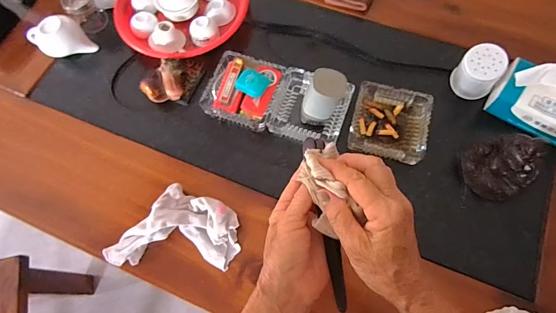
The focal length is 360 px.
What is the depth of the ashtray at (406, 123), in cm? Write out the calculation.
Edges: (353, 112), (429, 131)
Actual size ≈ 13.0 cm
Apparent size = √((429 − 353)² + (131 − 112)²) = 78 px
Distance from the camera = focal length × actual size / apparent size = 360 × 13.0 / 78 = 60.0 cm
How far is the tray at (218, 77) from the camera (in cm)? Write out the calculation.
Edges: (198, 101), (265, 124)
Actual size ≈ 12.4 cm
Apparent size = √((265 − 198)² + (124 − 101)²) = 71 px
Distance from the camera = focal length × actual size / apparent size = 360 × 12.4 / 71 = 62.9 cm
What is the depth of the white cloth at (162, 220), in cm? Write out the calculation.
Edges: (104, 248), (237, 255)
Actual size ≈ 20.2 cm
Apparent size = √((237 − 104)² + (255 − 248)²) = 133 px
Distance from the camera = focal length × actual size / apparent size = 360 × 20.2 / 133 = 54.7 cm
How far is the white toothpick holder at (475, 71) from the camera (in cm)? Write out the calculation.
Edges: (499, 45), (458, 97)
Actual size ≈ 10.8 cm
Apparent size = √((499 − 458)² + (97 − 45)²) = 66 px
Distance from the camera = focal length × actual size / apparent size = 360 × 10.8 / 66 = 58.9 cm
